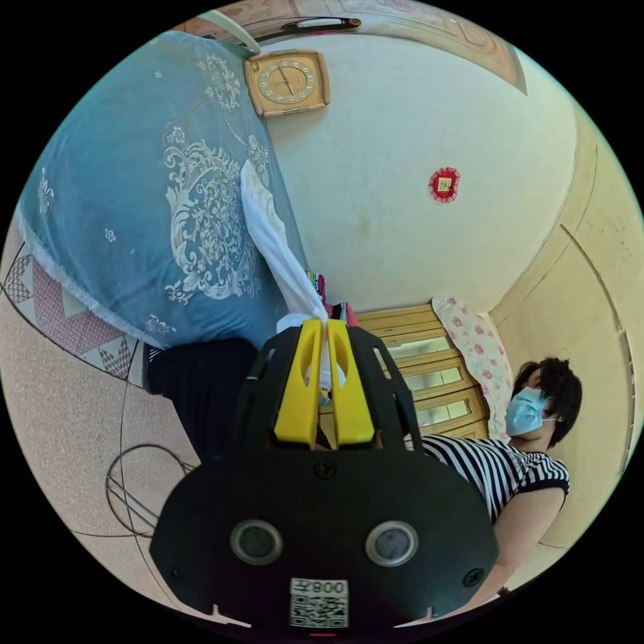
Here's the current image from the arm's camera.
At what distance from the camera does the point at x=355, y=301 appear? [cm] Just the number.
216.0

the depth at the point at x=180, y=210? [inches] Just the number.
9.3

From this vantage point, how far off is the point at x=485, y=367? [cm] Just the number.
167.4

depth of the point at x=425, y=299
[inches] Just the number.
87.2

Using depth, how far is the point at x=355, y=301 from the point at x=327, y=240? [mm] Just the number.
901

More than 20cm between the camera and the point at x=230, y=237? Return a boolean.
True

